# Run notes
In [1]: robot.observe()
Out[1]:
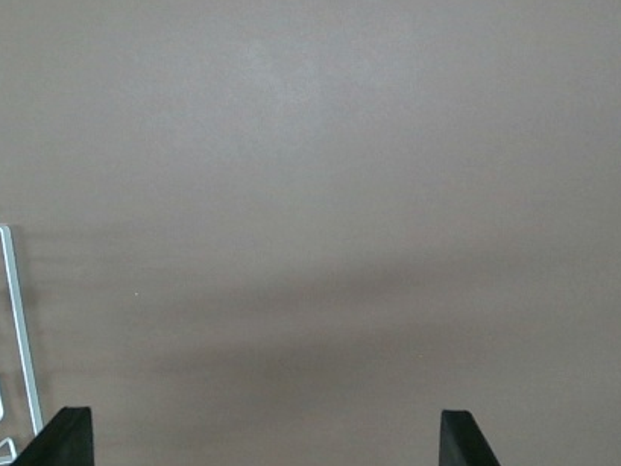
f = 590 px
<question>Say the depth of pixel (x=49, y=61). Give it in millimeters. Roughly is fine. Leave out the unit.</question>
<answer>530</answer>
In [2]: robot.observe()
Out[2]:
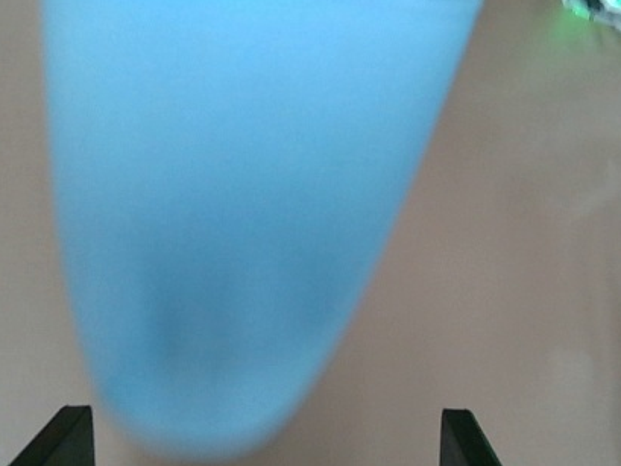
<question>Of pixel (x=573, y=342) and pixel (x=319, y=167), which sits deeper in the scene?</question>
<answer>pixel (x=573, y=342)</answer>
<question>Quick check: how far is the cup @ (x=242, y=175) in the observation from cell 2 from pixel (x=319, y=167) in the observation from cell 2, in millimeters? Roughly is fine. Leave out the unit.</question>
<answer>29</answer>
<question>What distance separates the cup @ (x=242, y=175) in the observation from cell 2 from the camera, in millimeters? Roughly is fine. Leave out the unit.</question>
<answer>209</answer>
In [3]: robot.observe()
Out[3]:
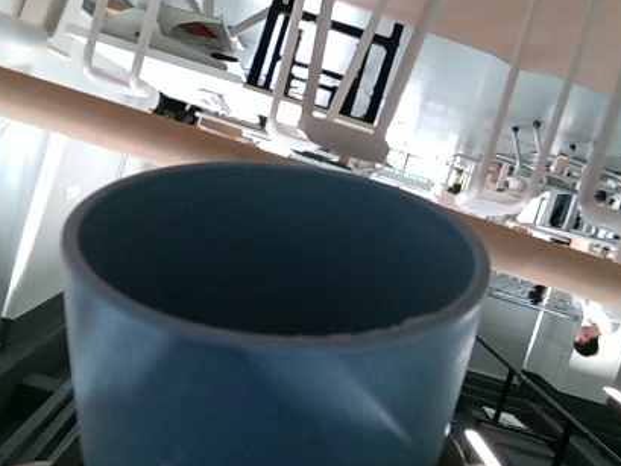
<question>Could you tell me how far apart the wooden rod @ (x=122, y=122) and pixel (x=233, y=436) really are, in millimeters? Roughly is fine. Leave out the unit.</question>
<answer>107</answer>
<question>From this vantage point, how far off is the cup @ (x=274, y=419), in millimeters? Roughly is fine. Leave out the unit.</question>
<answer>76</answer>
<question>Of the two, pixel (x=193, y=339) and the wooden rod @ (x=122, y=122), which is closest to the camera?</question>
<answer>pixel (x=193, y=339)</answer>
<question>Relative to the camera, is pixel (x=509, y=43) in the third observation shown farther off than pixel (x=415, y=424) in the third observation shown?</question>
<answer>Yes</answer>
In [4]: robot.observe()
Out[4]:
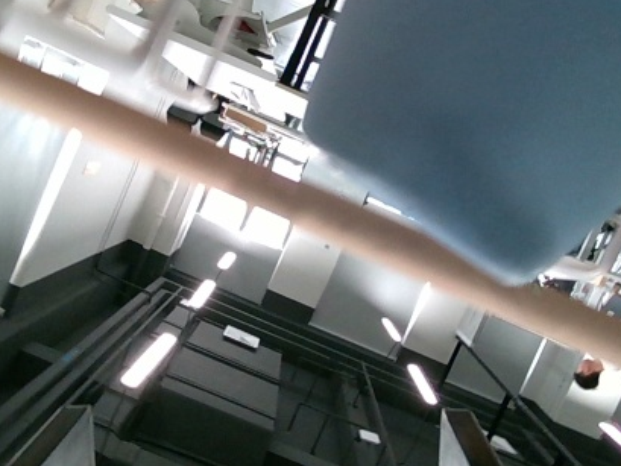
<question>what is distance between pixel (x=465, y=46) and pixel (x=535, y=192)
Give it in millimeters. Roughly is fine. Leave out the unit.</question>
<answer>33</answer>
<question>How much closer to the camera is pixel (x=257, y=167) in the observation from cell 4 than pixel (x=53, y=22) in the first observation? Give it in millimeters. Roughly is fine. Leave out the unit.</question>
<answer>371</answer>
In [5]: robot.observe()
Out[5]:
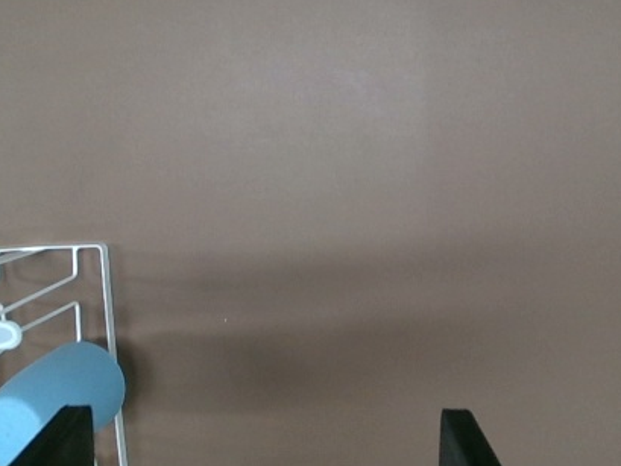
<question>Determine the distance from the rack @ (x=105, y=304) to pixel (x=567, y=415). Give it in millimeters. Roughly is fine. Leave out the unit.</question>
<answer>439</answer>
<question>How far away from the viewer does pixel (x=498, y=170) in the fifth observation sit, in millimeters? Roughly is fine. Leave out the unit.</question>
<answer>525</answer>
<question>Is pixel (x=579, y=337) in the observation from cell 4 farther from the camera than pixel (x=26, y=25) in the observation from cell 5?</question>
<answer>No</answer>
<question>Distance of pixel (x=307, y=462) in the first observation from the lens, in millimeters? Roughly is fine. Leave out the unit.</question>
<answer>578</answer>
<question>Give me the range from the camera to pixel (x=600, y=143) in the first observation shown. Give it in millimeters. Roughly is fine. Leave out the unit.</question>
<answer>538</answer>
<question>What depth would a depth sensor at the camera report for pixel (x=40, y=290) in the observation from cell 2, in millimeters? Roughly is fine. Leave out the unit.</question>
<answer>453</answer>
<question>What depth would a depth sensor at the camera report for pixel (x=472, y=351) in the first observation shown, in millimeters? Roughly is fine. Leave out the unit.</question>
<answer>563</answer>
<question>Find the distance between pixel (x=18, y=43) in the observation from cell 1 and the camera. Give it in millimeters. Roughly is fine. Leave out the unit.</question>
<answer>528</answer>
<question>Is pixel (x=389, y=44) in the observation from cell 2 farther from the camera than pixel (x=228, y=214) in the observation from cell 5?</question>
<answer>No</answer>
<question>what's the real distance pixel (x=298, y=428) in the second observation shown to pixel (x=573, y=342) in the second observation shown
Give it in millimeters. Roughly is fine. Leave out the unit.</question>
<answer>309</answer>
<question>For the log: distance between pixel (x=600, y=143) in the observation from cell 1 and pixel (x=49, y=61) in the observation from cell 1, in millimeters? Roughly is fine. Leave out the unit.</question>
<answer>514</answer>
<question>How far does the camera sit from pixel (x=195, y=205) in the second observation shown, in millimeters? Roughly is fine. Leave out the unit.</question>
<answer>216</answer>
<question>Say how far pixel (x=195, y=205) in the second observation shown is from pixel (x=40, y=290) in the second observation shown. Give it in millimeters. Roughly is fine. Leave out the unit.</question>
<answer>294</answer>
